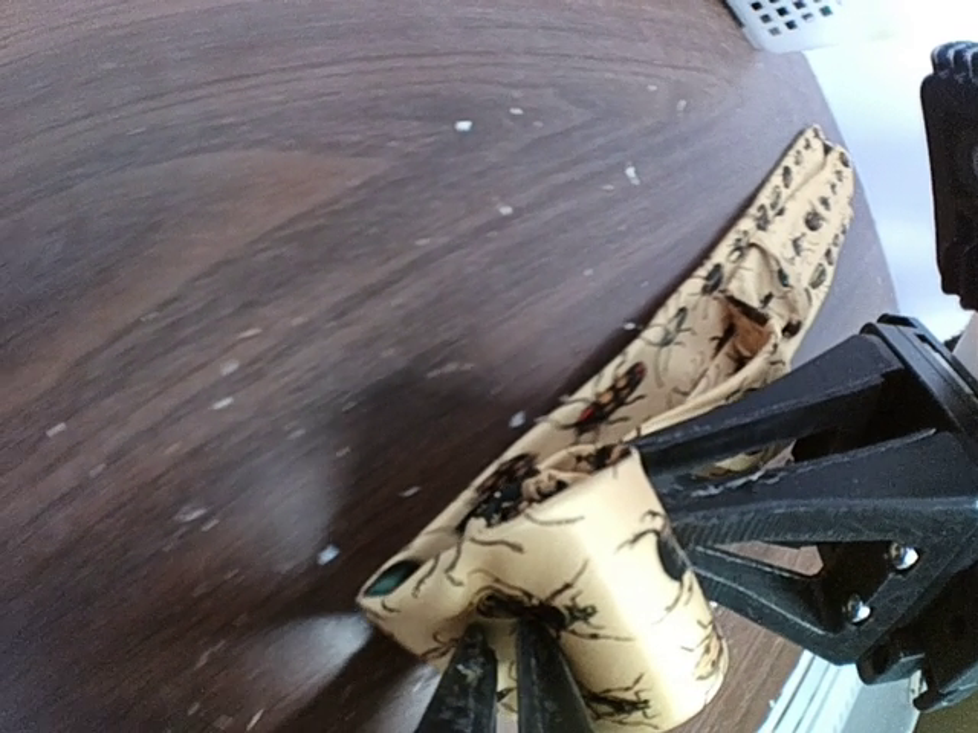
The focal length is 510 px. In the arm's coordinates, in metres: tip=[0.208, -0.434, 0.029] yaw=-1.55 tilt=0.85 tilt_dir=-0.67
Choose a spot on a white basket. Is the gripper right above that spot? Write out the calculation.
White basket: pixel (780, 26)
Where the gripper would land: (508, 643)
Error right in the picture ≈ 0.201 m
Error up in the picture ≈ 0.302 m
Picture right, in the arm's axes = (cos(yaw), sin(yaw)) = (cos(-1.55), sin(-1.55)) = (0.021, -1.000)
Picture up, in the arm's axes = (-sin(yaw), cos(yaw)) = (1.000, 0.021)
Move = error right × picture right + error up × picture up = 0.201 × (0.021, -1.000) + 0.302 × (1.000, 0.021) = (0.306, -0.195) m
Goal = tip + move = (0.208, -0.434) + (0.306, -0.195) = (0.514, -0.629) m
Length of the move = √(0.306² + (-0.195)²) = 0.363 m
Lined up (within 0.02 m)? 0.363 ≥ 0.02, so no
